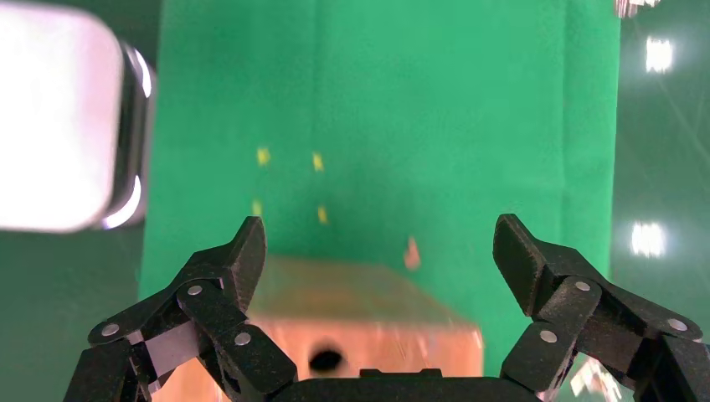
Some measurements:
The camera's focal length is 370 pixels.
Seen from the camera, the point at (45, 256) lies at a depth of 0.440 metres.
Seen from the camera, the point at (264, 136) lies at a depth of 0.446 metres.
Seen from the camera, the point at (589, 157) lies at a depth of 0.489 metres.
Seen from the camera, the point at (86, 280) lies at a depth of 0.443 metres.
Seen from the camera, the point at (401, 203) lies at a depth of 0.463 metres.
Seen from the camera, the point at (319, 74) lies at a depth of 0.451 metres.
